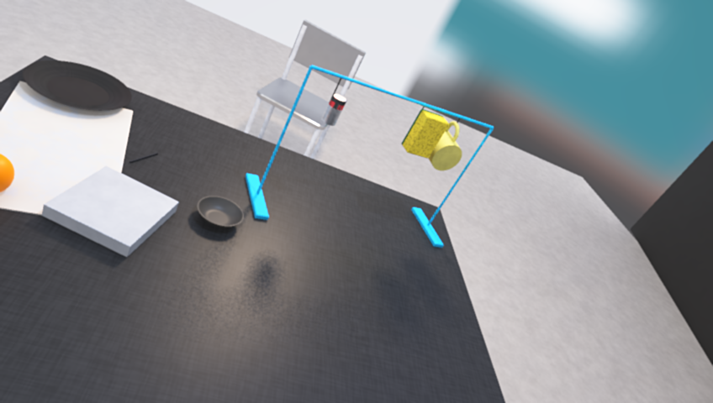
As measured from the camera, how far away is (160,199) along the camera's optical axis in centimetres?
94.8

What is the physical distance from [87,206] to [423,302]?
2.313 feet

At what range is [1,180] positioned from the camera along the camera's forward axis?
788mm

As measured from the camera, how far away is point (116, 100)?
1.192 meters

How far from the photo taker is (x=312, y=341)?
87.0cm

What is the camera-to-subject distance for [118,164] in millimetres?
1019

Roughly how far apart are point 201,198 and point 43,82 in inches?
18.58

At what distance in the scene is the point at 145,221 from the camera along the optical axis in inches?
34.81

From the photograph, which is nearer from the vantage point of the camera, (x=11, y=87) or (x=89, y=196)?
(x=89, y=196)

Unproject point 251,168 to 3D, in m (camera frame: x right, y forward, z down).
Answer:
(-0.265, 1.241, -0.084)

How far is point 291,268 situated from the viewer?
3.286 feet

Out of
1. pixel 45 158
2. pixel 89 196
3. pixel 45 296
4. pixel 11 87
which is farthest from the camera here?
pixel 11 87

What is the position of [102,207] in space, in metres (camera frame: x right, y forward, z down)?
(-0.448, 0.863, 0.011)

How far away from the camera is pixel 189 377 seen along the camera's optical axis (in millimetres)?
711

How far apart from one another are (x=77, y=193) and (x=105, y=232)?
0.106m

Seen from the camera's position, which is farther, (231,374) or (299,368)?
(299,368)

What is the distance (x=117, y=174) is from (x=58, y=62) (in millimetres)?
458
